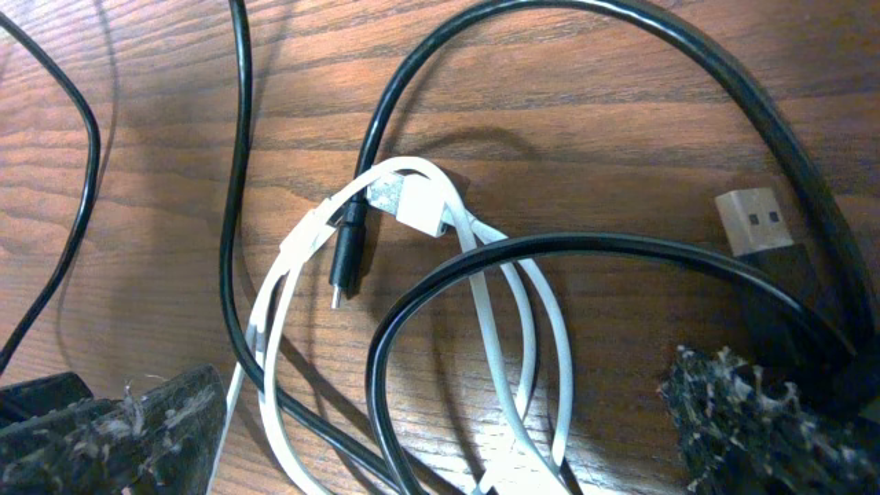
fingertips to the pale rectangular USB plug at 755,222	right 6.7 centimetres, up 3.7 centimetres and forward 1.5 centimetres
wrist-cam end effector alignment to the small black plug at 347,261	left 2.6 centimetres and up 1.3 centimetres
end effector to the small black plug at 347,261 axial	4.4 centimetres
